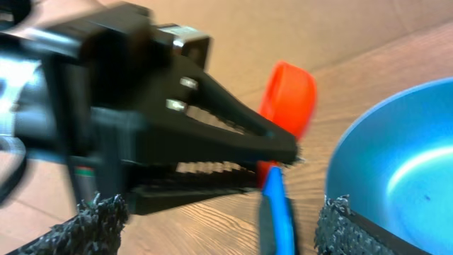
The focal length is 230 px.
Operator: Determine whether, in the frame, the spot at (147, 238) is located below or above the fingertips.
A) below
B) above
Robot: A
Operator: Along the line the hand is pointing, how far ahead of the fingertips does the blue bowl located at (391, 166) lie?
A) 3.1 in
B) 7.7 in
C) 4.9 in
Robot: C
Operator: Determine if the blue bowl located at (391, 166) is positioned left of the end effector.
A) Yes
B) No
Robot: B
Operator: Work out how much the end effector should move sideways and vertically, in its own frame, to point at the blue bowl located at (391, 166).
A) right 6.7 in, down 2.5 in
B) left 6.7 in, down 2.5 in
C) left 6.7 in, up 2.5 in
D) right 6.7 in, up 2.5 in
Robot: A
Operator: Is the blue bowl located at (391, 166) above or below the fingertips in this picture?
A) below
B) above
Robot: B
